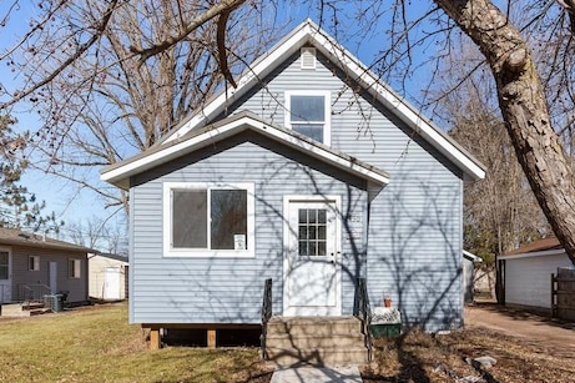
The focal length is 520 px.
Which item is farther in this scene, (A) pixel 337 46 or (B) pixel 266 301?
(B) pixel 266 301

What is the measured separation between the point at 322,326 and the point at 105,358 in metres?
3.88

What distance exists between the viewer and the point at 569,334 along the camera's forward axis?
12282 millimetres

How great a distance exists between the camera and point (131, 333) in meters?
12.3

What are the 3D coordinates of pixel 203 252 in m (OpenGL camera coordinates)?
(-1.54, -1.13, -9.68)

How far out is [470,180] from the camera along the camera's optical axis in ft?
37.8

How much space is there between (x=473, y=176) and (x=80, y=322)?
12.7 m

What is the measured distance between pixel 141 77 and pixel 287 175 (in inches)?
354

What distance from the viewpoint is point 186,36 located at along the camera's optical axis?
421 cm

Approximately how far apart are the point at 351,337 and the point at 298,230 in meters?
2.35

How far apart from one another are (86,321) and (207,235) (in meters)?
9.39

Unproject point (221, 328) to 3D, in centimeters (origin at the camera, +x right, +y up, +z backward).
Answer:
(-130, -270, -1031)

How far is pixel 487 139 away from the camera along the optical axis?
24.5 m

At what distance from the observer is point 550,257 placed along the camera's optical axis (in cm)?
1879

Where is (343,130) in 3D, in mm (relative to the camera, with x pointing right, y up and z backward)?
(1253, 1360, -11467)

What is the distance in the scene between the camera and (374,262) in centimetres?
1106

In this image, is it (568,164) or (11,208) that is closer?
(568,164)

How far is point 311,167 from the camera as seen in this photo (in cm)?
982

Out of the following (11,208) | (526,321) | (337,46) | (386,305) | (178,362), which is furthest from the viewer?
(11,208)

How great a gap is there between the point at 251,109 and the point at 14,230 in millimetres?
21553

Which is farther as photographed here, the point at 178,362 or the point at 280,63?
the point at 280,63

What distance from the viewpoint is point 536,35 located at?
16.0ft

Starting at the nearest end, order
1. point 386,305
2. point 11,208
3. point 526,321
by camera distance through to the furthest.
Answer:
point 386,305 → point 526,321 → point 11,208
